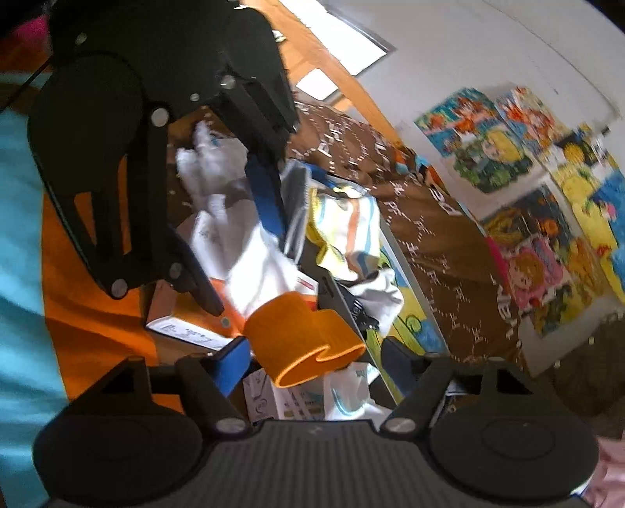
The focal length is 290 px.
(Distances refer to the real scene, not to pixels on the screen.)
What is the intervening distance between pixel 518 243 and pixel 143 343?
1186 mm

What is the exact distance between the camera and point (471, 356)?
507 millimetres

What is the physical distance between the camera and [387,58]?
1256mm

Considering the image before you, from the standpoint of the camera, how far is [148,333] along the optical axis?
15.4 cm

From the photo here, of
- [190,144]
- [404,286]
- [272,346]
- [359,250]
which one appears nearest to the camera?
[272,346]

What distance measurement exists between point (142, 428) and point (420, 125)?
1.416 meters

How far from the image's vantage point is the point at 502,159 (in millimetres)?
960

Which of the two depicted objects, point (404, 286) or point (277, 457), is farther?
point (404, 286)

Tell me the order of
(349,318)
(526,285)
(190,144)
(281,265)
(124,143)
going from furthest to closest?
1. (526,285)
2. (349,318)
3. (190,144)
4. (281,265)
5. (124,143)

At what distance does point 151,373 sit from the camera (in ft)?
0.248

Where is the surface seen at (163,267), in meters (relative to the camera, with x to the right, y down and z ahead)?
(-0.060, -0.001, 0.102)

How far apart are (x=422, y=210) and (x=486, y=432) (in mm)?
641

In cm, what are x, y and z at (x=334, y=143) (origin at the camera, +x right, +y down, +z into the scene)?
(3.4, -23.7, 49.8)

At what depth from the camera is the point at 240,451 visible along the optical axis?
4.7 cm

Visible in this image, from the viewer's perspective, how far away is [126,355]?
13.6 centimetres

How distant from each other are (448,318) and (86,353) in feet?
1.866

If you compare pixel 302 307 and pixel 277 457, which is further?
pixel 302 307

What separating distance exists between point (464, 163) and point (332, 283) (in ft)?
3.518

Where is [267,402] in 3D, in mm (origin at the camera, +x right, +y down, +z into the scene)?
(-34, 91, 185)

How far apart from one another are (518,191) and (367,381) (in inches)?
44.70

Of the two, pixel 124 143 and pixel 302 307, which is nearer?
pixel 124 143

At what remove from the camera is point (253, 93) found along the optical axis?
123 millimetres

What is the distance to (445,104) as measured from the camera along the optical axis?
3.581 ft
